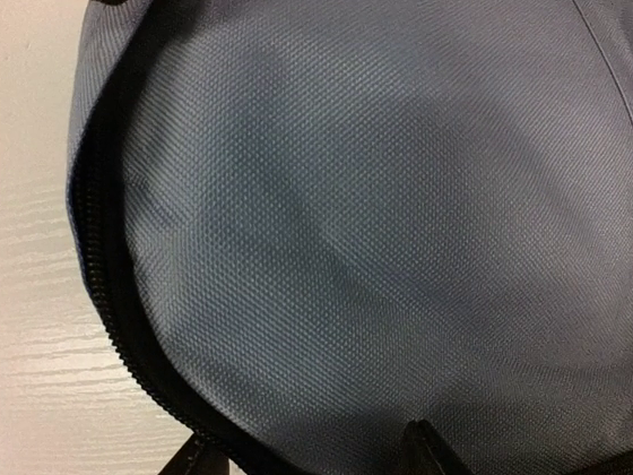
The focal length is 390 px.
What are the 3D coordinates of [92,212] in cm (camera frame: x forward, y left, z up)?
(8.7, 5.6, 0.7)

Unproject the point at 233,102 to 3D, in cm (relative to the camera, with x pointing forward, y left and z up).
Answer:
(9.2, 2.1, 3.4)

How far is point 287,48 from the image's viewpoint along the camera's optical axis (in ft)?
0.323

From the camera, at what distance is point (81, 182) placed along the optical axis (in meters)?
0.088

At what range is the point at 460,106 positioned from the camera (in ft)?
0.347

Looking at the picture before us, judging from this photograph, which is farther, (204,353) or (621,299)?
(621,299)

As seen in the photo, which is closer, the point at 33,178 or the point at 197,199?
the point at 197,199

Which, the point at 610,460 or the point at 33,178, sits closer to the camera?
the point at 610,460

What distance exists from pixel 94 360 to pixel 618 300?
183 millimetres

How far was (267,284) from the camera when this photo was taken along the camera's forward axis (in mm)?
86

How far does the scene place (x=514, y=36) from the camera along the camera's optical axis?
0.113m

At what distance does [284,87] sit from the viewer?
96mm

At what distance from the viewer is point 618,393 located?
0.316ft

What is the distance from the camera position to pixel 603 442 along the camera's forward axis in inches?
3.59

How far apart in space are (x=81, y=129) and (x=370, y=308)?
8.7cm

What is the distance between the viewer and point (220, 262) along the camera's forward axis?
0.279 ft

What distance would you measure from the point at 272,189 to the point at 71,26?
0.437ft

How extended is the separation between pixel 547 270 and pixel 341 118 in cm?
7.4

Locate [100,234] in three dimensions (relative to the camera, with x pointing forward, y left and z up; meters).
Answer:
(0.086, 0.053, 0.001)

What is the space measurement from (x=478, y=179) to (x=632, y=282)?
0.072 m

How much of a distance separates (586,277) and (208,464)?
0.120m
